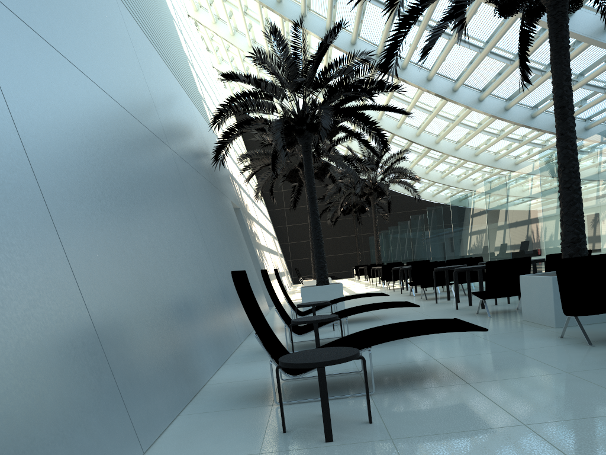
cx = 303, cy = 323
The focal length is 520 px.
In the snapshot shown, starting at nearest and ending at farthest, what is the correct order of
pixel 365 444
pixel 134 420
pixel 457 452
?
pixel 457 452 → pixel 365 444 → pixel 134 420

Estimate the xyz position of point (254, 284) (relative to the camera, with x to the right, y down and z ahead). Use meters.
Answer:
(-1.23, -1.01, 13.21)

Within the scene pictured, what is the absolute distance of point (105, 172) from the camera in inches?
182

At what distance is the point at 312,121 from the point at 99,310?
9.90 m

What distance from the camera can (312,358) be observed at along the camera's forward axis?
340 centimetres

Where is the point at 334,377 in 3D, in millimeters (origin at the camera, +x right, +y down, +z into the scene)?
(308, 535, 5115)

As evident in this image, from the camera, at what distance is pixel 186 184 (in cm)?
839

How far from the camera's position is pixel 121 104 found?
6.03 metres

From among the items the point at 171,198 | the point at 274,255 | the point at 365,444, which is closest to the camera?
the point at 365,444

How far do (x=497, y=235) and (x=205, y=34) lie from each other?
21556mm

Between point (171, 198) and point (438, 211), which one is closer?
point (171, 198)

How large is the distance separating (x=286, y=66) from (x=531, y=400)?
10.1 m

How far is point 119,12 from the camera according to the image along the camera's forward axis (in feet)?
25.7

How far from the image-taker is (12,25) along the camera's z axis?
12.2ft

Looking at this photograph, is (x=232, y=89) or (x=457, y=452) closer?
(x=457, y=452)

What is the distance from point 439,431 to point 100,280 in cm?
256

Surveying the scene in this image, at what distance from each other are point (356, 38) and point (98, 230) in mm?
16248

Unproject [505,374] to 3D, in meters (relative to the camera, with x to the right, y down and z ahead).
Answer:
(1.75, 0.44, 4.45)

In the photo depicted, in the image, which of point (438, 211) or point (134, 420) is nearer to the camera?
point (134, 420)

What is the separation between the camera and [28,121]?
135 inches

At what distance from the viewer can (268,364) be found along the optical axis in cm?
630

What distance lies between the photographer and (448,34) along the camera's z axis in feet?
48.6

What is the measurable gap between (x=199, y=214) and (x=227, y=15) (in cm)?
1711
